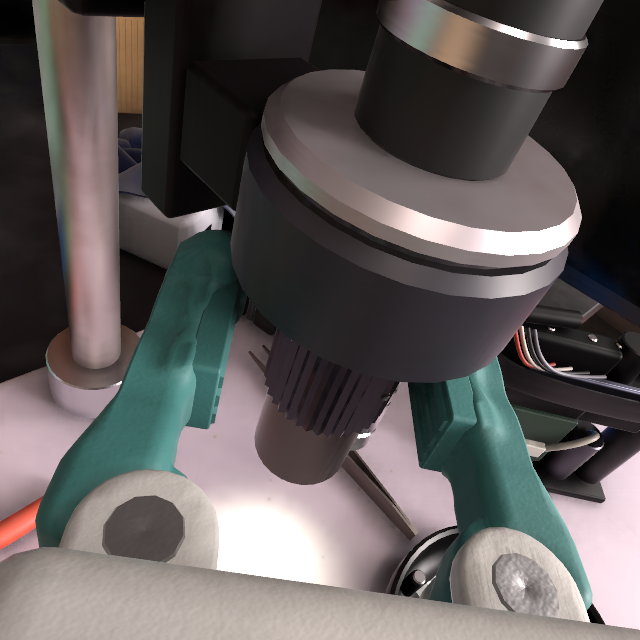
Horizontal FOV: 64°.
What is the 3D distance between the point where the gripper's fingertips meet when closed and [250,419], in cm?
14.1

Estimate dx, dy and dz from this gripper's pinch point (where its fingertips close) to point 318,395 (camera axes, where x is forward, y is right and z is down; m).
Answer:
(-0.021, -0.002, 0.020)

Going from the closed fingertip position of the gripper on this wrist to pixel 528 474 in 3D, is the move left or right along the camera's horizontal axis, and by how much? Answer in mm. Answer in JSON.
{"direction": "right", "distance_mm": 33}

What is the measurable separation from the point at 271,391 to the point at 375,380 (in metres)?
0.03

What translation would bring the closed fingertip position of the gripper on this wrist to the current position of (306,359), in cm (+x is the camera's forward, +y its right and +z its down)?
(-2.5, -0.5, 1.2)

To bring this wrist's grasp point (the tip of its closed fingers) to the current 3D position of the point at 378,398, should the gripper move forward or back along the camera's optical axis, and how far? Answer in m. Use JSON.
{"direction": "back", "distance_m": 0.018}

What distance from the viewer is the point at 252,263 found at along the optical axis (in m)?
0.08

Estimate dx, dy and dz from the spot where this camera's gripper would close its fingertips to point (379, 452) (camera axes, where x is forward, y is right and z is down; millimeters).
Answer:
(131, 27, 70)

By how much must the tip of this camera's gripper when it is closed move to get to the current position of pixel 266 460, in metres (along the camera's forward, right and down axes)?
(0.006, -0.016, 0.040)

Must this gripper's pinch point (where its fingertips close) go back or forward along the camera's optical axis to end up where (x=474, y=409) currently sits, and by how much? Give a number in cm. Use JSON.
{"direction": "back", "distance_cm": 2.8}

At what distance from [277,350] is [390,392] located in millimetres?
25

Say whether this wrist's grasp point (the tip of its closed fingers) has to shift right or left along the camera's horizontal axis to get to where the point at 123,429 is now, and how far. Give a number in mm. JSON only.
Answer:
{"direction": "left", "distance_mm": 30}

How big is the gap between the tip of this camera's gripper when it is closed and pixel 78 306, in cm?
11.7

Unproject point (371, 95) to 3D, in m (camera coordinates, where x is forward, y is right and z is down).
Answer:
(0.070, 0.007, -0.030)

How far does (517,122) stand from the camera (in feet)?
0.22

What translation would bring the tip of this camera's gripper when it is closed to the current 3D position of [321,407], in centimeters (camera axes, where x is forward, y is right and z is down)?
(-1.8, -0.2, 2.3)

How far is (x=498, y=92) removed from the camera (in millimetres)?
62

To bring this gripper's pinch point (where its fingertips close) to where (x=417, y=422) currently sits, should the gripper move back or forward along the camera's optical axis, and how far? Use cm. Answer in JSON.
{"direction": "back", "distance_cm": 1.7}

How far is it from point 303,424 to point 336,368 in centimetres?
2.1

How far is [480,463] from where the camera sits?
8.9cm
